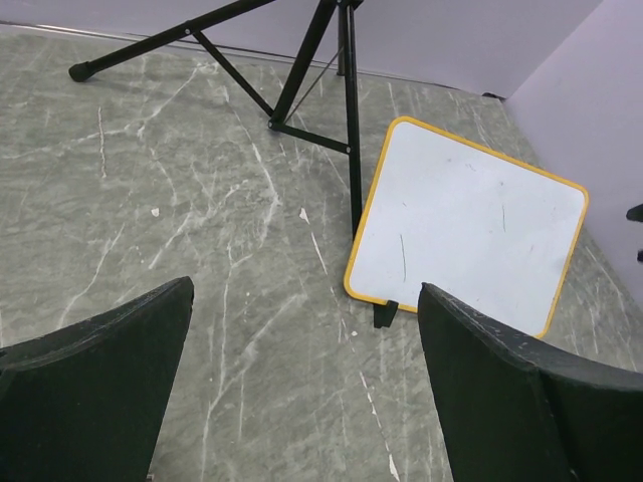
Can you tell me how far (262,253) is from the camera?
454 mm

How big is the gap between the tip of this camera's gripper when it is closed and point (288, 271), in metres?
0.308

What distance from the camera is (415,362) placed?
460 millimetres

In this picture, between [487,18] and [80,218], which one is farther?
[487,18]

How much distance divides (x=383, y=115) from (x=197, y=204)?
0.388 metres

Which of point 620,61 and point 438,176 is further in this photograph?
point 620,61

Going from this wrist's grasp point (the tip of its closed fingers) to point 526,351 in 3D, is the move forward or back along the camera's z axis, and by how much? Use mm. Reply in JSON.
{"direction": "back", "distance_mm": 65}

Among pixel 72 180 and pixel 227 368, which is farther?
pixel 72 180

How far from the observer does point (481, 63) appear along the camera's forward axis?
819mm

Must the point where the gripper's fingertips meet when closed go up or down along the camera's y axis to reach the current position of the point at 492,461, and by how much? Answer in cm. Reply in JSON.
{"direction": "down", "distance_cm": 3.0}

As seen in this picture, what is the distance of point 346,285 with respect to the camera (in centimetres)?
44.5

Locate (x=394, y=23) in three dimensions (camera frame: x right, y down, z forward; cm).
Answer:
(13.0, -38.5, 68.2)

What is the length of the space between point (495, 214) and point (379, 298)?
180 millimetres

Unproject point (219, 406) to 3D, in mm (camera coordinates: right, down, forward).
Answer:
(-92, 148, 356)

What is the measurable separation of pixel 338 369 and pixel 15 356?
1.213ft

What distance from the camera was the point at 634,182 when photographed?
72.8 cm

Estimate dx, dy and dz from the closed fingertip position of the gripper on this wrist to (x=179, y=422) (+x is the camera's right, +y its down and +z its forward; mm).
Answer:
(-116, 137, 188)

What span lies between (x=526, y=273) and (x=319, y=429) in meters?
0.326

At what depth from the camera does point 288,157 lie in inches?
21.60

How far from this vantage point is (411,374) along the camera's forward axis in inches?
17.71

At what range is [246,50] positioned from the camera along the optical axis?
0.649m

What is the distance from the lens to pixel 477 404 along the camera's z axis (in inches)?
3.62

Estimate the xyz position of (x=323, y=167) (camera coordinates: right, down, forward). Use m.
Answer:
(0.004, -0.109, 0.564)

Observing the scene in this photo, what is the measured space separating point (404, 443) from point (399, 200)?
0.260 m

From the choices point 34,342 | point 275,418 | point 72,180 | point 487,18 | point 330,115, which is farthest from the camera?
point 487,18

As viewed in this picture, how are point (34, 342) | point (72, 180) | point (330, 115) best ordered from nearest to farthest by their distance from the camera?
point (34, 342) < point (72, 180) < point (330, 115)

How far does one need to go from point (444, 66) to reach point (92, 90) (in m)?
0.649
